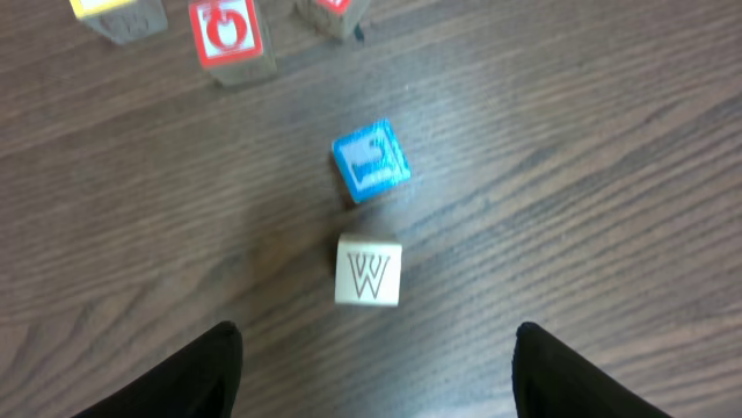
Q1. Treated as a south-up map, would the pale block @ (124, 19) lie to the north of the blue-printed cube @ (369, 156)?
A1. No

Q2. Treating the picture as a map oriented with north at the top, which is further south: the pale block @ (124, 19) or the blue-printed cube @ (369, 156)?
A2. The blue-printed cube

Q3. With only rightward moves allowed in the camera's view, which of the pale block @ (124, 19) or the blue-printed cube @ (369, 156) should be moved to close the gap between them?
A3. The pale block

Q4. If you tore the picture into two strips with a vertical tear separating the blue-printed cube @ (369, 156) from the pale block @ (124, 19), which strip would the blue-printed cube @ (369, 156) be on, the left or right strip?
A4. Right

